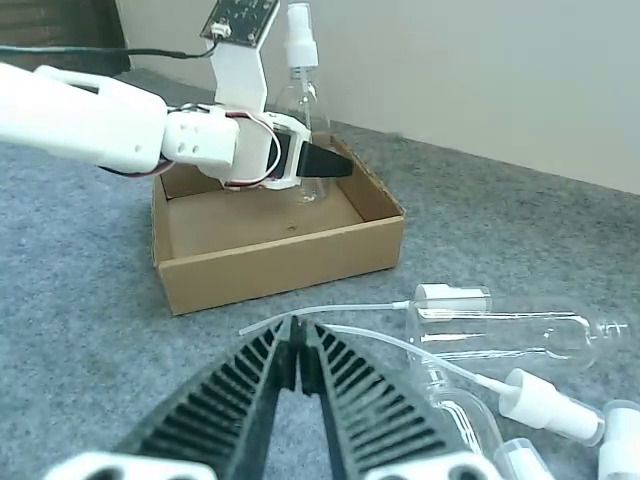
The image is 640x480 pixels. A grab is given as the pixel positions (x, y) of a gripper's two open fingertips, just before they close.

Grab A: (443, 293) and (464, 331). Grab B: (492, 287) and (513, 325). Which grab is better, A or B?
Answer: A

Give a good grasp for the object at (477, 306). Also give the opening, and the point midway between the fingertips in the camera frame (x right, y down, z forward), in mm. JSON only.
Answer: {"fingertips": [[385, 307], [516, 306]], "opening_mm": 80, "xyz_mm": [73, 41, 276]}

